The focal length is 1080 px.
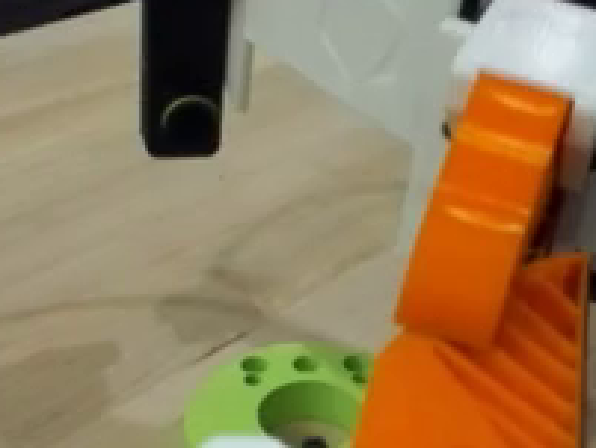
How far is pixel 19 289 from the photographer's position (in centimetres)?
47.4

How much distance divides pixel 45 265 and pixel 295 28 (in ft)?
0.778

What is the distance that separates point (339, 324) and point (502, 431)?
341 millimetres

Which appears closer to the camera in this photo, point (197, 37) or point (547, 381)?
point (547, 381)

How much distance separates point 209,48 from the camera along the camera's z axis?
12.05 inches

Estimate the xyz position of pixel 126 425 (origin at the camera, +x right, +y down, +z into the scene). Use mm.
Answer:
(-62, 75, 408)

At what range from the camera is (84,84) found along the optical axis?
0.640 meters

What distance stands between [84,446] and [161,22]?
6.67 inches

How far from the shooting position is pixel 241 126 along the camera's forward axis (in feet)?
1.993

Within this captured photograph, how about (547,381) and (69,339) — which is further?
(69,339)

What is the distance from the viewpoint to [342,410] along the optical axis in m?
0.396

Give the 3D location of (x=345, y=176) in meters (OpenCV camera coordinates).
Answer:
(0.025, -0.024, 0.565)

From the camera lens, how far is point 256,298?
474 mm

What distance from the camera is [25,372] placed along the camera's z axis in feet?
1.413

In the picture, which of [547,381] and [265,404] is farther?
[265,404]

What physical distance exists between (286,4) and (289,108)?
0.340 meters

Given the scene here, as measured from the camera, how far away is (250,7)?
0.296m

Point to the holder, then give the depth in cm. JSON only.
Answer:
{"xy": [229, 407], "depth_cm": 38.8}
